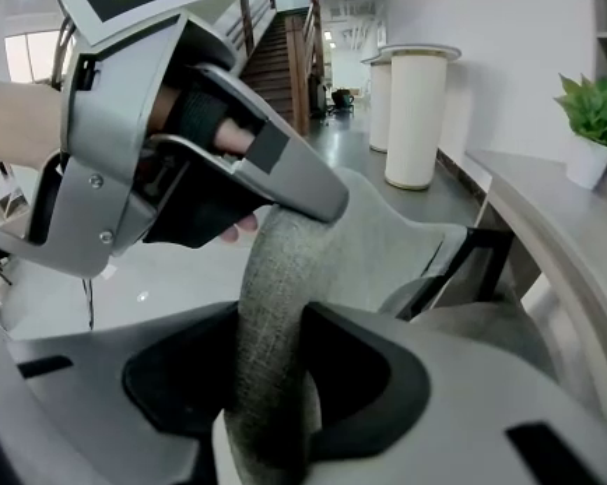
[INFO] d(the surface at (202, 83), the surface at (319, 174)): 73 millimeters.
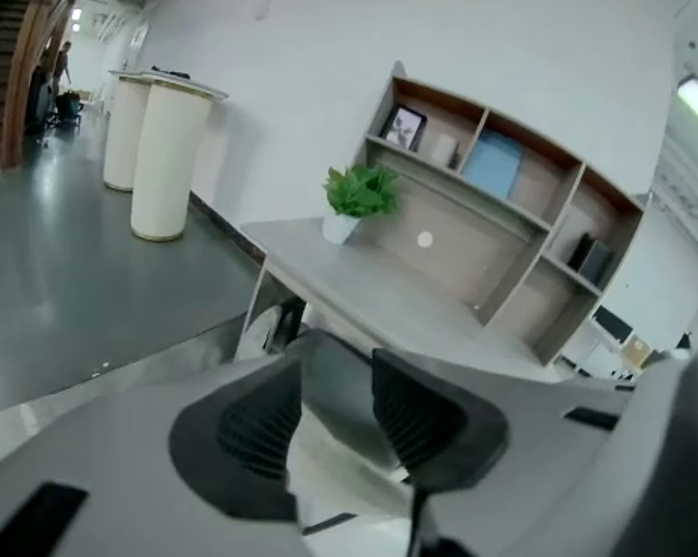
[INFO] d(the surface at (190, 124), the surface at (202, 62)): 1024 millimeters.
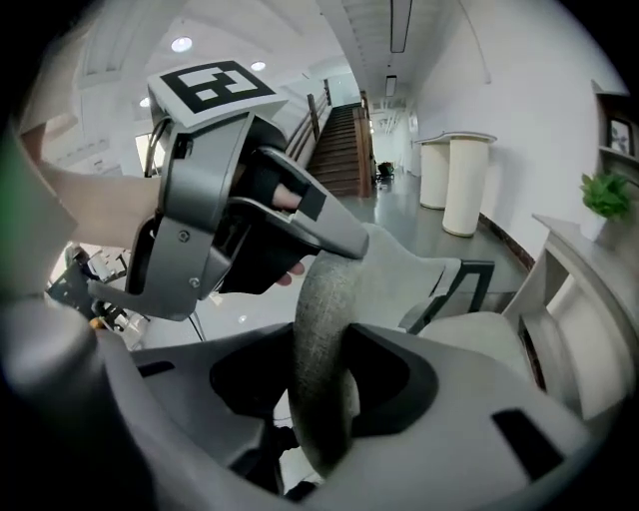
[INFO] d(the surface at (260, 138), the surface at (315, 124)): 4869 millimeters.
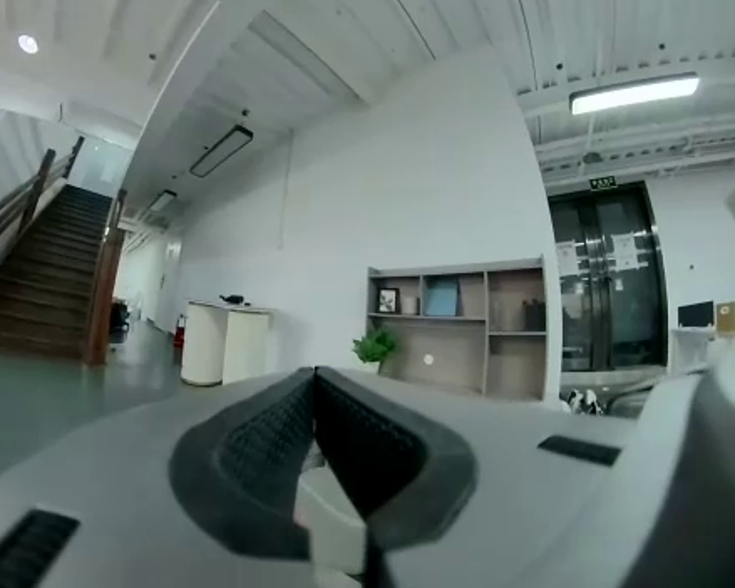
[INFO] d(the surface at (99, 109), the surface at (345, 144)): 5935 millimeters.
